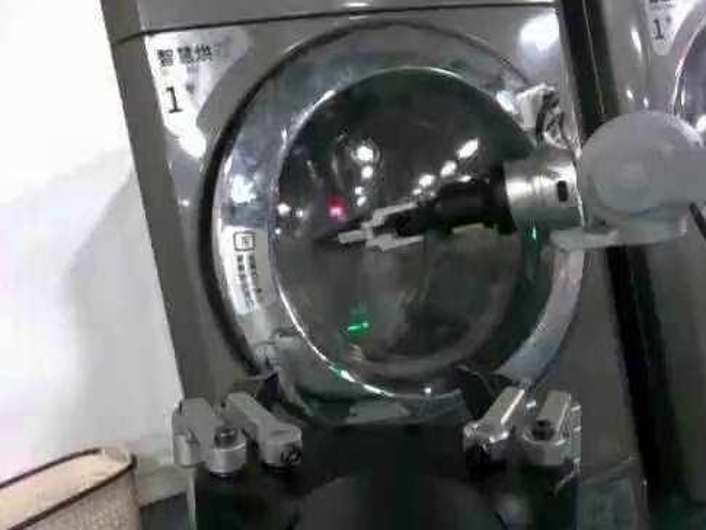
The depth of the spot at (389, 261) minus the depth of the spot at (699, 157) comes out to 327 millimetres.
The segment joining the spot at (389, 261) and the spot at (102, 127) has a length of 961 millimetres.
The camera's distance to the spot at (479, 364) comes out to 659 millimetres.
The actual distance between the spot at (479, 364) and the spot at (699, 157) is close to 389 millimetres.
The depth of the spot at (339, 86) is 599 millimetres.
